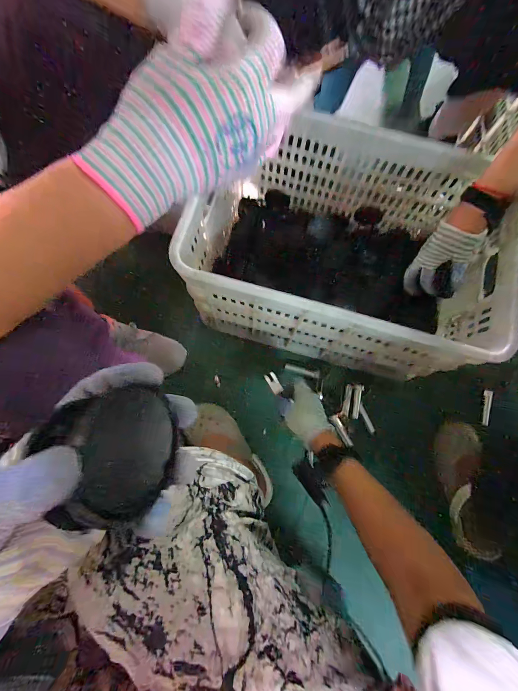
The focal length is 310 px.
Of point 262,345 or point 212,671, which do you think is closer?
point 212,671

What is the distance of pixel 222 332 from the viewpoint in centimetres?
69.5

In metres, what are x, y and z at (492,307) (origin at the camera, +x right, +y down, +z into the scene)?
(0.383, -0.062, 0.506)

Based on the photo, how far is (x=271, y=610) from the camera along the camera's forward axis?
0.232 m

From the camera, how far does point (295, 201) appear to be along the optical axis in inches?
28.57

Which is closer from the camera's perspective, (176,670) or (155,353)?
(176,670)

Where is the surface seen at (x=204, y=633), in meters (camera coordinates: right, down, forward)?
(-0.034, 0.181, 0.194)

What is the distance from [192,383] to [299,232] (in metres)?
0.451

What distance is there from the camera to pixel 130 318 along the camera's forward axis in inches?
24.70

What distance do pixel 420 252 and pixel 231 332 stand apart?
0.404 metres

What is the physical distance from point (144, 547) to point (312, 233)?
2.393ft

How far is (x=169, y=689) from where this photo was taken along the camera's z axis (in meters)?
0.191

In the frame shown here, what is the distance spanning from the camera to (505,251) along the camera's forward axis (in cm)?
51.0

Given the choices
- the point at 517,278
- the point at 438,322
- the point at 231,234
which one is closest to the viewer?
the point at 517,278

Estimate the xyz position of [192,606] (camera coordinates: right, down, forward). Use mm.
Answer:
(-41, 162, 192)

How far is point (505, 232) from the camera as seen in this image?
521 millimetres

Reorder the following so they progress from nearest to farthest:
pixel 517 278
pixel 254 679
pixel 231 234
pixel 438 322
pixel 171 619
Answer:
pixel 171 619 < pixel 254 679 < pixel 517 278 < pixel 438 322 < pixel 231 234

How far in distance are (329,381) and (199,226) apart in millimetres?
410

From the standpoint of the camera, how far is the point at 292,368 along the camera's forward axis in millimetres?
700

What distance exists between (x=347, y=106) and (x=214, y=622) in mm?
1135

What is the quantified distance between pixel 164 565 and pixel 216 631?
58mm

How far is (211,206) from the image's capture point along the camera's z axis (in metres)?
0.556
